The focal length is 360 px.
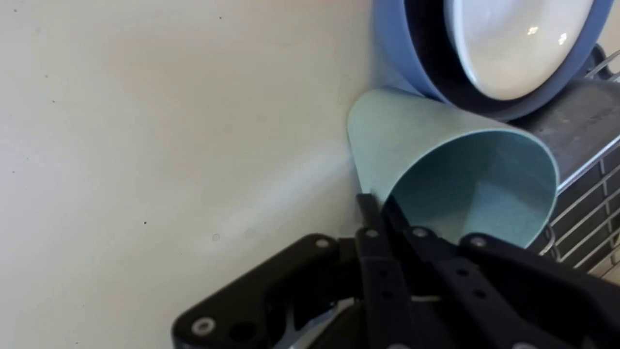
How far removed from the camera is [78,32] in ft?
0.617

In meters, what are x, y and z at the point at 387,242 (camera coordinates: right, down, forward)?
(0.026, 0.023, 0.122)

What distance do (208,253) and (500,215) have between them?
201mm

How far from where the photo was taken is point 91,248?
9.30 inches

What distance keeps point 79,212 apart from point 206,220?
78mm

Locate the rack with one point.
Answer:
(591,217)

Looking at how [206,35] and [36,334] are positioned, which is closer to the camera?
[206,35]

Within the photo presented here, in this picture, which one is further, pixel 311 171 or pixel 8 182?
pixel 311 171

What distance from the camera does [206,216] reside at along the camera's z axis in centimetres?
25.8

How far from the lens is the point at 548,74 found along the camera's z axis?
24.1 centimetres

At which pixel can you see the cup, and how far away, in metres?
(397, 131), 0.179 metres

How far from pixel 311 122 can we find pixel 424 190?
0.303ft

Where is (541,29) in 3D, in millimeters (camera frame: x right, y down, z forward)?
(151, -96, 234)

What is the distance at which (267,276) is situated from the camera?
10.3 cm

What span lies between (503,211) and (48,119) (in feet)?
0.835

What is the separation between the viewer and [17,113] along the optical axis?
7.57 inches

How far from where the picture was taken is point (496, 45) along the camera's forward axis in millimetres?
236

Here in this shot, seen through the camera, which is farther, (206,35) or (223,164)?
(223,164)

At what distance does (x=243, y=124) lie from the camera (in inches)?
9.50
